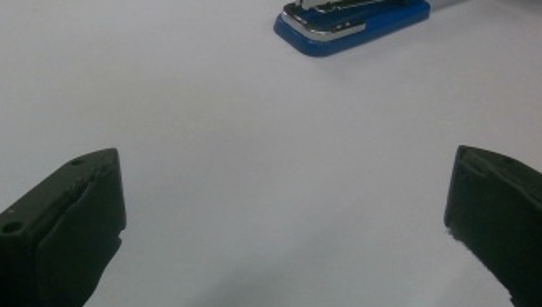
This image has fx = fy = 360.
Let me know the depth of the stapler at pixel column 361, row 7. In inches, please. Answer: 10.8 in
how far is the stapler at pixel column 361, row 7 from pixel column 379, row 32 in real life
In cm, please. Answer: 2.4 cm
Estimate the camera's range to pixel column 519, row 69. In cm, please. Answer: 26.9 cm
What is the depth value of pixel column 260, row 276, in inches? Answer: 5.8 in
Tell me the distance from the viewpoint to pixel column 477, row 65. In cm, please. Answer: 26.8 cm
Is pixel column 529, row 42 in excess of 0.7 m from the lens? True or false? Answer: false
